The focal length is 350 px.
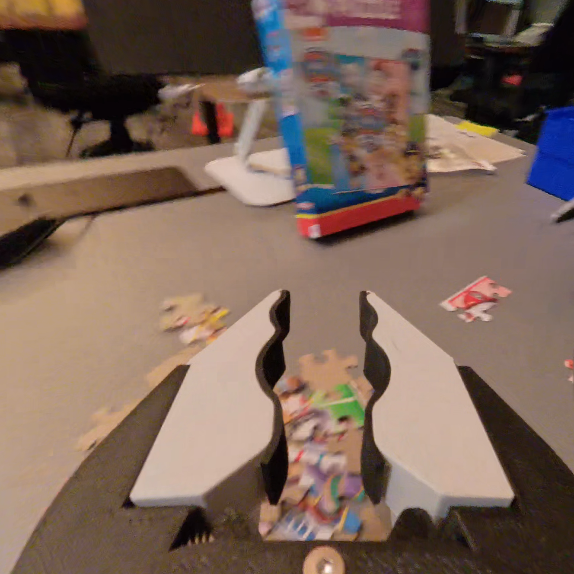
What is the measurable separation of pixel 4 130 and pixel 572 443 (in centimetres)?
351.2

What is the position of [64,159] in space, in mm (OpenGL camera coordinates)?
(-1305, 728, -2419)

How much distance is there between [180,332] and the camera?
296 millimetres

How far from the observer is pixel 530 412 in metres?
0.23

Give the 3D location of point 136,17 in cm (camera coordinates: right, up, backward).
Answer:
(-11.9, 21.9, -34.3)

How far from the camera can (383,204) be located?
420mm

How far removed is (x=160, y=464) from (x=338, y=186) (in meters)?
0.36

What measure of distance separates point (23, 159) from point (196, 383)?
2862 millimetres

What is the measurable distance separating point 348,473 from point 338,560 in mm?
168

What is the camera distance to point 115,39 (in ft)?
1.11

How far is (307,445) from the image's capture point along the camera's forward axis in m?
0.21

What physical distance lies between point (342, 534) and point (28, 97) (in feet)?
14.00

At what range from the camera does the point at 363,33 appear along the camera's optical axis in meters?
0.37

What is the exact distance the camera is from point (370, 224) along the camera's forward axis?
1.458 feet

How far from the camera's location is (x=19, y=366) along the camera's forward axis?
0.887ft

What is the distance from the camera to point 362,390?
0.24m

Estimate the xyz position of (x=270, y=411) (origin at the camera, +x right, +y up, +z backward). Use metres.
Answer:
(-0.003, -0.029, -0.078)

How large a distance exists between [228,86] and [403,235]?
9.61 inches
